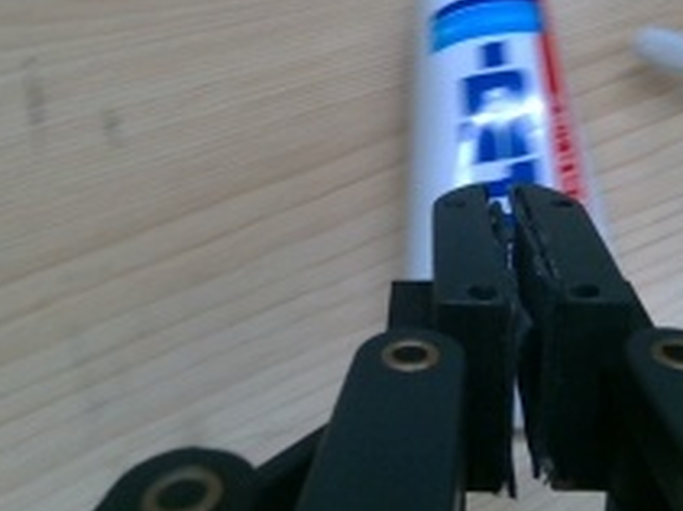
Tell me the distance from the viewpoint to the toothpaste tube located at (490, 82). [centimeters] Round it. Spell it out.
Eighteen centimetres
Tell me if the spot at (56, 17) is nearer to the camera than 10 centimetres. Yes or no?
No
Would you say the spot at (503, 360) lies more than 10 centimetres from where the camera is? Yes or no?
No
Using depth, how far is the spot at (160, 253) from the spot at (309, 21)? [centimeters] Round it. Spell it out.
Ten centimetres
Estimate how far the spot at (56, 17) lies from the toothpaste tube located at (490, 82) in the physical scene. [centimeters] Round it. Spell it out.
Sixteen centimetres
